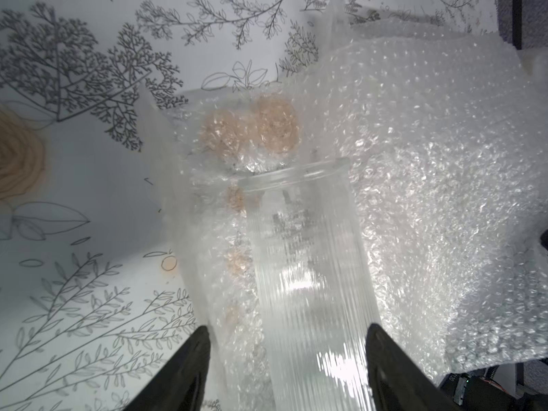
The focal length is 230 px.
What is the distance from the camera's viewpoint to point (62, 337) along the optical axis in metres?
0.118

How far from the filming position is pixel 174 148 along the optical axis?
13.7cm

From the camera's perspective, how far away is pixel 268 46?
0.536 ft

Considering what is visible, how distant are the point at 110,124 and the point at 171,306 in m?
0.099

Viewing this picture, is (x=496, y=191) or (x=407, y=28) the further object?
(x=407, y=28)

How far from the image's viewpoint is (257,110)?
16.0cm

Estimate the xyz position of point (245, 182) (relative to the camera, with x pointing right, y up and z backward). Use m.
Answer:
(-0.018, 0.015, -0.157)

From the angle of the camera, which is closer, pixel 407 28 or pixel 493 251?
pixel 493 251

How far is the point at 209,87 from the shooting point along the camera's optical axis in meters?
0.145

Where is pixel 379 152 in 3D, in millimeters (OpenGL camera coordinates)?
(77, 36, -164)

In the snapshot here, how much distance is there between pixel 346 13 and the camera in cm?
19.6

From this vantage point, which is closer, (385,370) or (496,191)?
(385,370)

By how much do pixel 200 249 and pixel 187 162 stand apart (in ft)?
0.166

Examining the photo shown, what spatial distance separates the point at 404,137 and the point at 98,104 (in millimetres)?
190

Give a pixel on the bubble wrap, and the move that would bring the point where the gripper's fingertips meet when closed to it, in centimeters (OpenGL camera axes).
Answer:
(433,185), offset (11.9, 6.5, -7.7)

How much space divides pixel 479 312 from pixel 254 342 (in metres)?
0.210

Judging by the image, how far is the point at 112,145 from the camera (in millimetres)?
123

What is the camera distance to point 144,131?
129 mm
